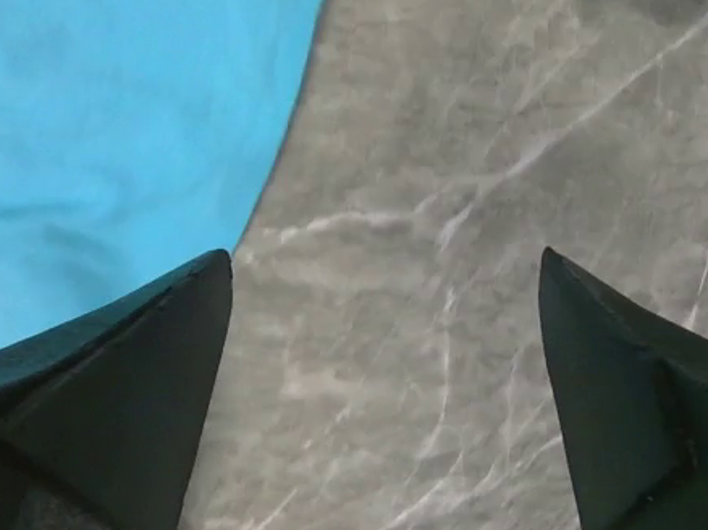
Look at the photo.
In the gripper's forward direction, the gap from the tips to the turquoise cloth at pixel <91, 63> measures 78 millimetres.
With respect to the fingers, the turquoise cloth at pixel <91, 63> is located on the left.
